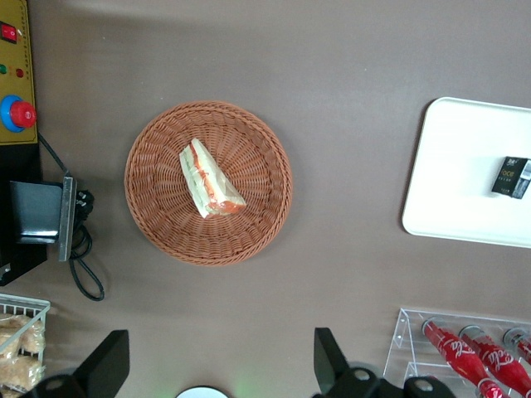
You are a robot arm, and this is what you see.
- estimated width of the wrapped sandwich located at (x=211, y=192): 6.2 centimetres
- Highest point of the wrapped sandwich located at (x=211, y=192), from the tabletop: 13.3 centimetres
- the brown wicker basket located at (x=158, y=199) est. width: 29.0 centimetres
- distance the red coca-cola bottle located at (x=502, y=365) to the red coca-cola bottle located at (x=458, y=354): 7.9 centimetres
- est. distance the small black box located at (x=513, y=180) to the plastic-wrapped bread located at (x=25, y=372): 101.7 centimetres
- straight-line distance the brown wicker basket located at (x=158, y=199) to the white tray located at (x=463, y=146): 58.8 centimetres
